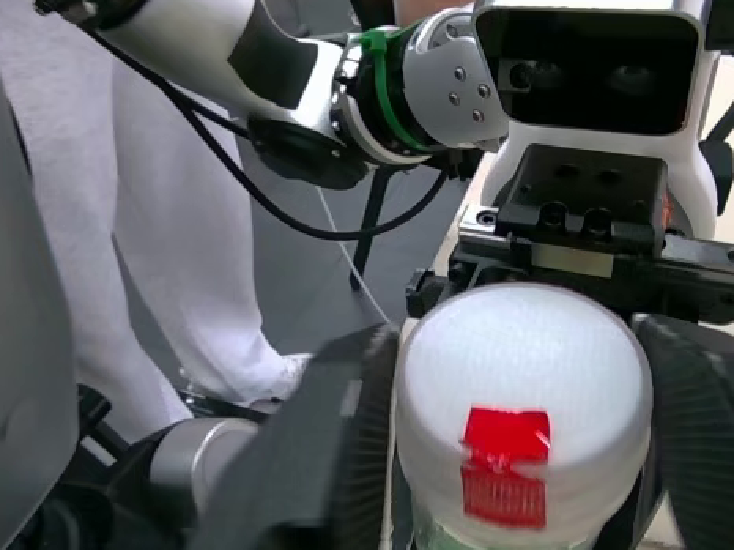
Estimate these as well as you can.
Along the camera's axes, how far is it from the white cap at pixel (507, 360) to the bottle at pixel (525, 388) in each of left/right, up/down and forward/back? Report lengths in centimetres. Positive means right and down and forward. [0.2, 0.4, -0.4]
With fingers that open to 7.5 cm, is the white cap at pixel (507, 360) too wide for the gripper to close around it? Reply YES or NO. NO
